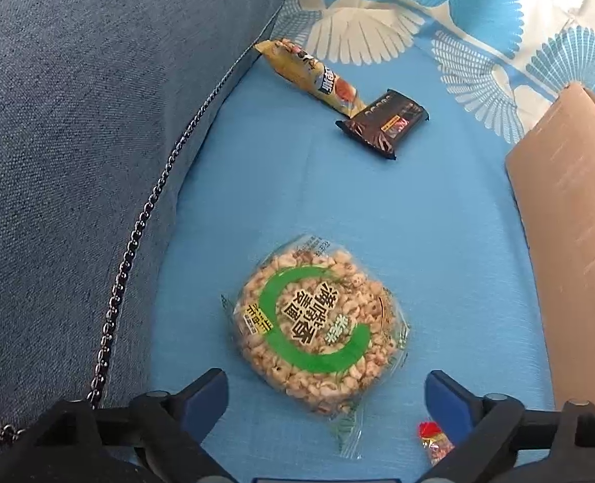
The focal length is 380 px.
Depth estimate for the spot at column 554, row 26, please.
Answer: That's 15.9 in.
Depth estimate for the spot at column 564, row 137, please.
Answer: That's 10.8 in.
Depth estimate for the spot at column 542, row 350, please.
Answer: That's 9.2 in.
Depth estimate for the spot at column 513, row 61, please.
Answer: That's 17.2 in.
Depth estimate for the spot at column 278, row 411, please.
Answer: That's 6.7 in.
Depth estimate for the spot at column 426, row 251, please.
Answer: That's 10.2 in.
